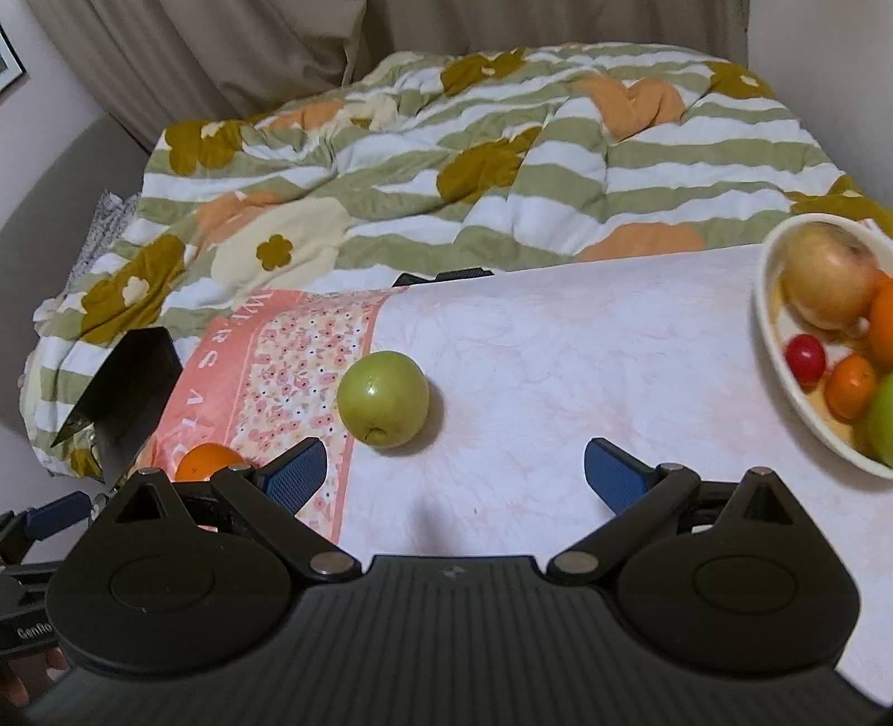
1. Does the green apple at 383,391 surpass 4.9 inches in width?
Nope
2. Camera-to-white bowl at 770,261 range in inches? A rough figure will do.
About 8 inches
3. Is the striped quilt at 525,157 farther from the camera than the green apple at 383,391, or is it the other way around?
The striped quilt
